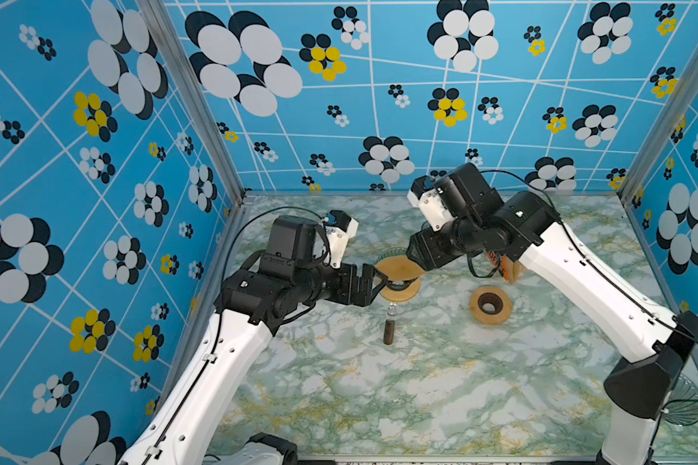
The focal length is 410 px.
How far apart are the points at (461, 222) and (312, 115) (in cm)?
62.8
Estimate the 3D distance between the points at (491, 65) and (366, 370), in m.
0.762
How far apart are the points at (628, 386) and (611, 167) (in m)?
0.869
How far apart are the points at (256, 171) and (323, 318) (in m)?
0.520
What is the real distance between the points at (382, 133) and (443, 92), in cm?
20.3
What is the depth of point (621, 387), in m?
0.496
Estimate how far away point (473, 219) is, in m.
0.585
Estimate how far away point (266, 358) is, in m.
0.912
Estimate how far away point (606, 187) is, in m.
1.246
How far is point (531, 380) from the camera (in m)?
0.876
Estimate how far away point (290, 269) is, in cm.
54.6
